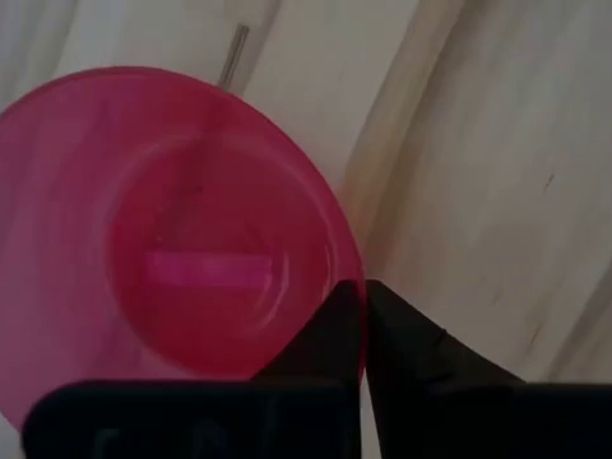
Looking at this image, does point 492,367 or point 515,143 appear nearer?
point 492,367

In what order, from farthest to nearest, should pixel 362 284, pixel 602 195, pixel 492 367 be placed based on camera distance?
pixel 602 195 → pixel 362 284 → pixel 492 367

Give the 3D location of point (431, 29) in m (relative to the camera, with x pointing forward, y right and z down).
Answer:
(0.134, 0.042, -0.066)

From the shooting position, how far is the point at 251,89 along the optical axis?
0.148 meters

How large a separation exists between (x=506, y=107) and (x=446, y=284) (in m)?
0.063

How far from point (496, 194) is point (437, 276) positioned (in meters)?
0.034

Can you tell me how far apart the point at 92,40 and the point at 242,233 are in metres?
0.095

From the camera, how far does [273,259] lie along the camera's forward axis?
0.133 metres

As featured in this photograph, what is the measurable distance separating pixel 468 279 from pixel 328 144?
6.8 centimetres

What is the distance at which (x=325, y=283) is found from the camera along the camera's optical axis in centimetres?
12.9

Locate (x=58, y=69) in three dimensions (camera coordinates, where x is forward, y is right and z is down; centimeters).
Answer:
(16.0, -9.3, -6.0)

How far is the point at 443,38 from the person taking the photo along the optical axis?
0.134 meters

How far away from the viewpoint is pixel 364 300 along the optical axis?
9.2 cm

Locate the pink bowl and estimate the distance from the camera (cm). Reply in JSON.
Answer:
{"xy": [161, 242], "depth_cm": 13.6}

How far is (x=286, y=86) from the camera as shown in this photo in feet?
0.477

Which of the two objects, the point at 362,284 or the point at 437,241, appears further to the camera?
the point at 437,241

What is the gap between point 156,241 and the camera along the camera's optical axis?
0.446ft

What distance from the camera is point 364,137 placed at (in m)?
0.142
